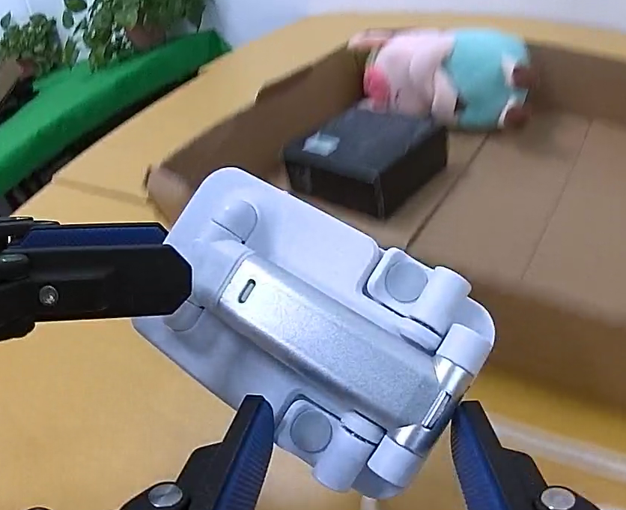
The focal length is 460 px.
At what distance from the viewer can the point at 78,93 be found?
1136 millimetres

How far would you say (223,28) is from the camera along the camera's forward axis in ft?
4.25

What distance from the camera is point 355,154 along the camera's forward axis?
34.4 cm

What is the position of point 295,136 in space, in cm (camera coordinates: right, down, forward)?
(-1.9, -11.9, 45.4)

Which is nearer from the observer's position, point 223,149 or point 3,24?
point 223,149

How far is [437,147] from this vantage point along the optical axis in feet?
1.20

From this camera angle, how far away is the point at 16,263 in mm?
95

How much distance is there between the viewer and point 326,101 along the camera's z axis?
0.48 m

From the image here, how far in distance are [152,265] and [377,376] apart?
0.216ft

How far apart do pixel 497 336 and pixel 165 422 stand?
7.89 inches

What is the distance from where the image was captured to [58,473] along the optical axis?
246mm

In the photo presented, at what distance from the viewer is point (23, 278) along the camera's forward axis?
0.318ft

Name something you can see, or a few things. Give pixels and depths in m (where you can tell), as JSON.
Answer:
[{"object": "white cable", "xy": [621, 464]}, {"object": "white folding stand", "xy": [327, 319], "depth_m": 0.123}]

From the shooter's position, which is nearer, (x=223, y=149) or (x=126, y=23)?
(x=223, y=149)

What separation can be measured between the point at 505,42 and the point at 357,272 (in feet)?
1.18

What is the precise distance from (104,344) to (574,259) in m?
0.35

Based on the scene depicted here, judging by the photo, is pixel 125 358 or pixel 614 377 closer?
pixel 614 377

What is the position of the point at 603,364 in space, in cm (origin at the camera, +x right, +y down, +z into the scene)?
(13.5, 5.0, 18.1)
